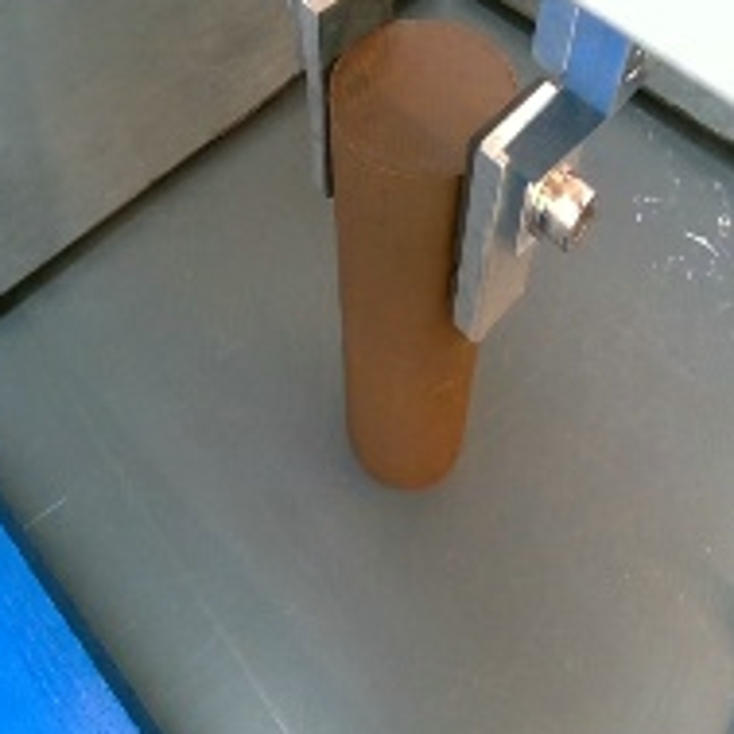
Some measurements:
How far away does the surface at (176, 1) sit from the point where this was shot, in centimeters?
25.6 cm

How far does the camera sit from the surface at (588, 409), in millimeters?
210 mm

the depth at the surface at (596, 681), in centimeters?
17.0 cm

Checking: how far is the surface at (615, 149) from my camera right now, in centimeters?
27.1 cm

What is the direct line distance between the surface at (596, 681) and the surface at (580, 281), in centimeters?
11.5 cm

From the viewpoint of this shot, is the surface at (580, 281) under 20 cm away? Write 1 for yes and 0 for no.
0

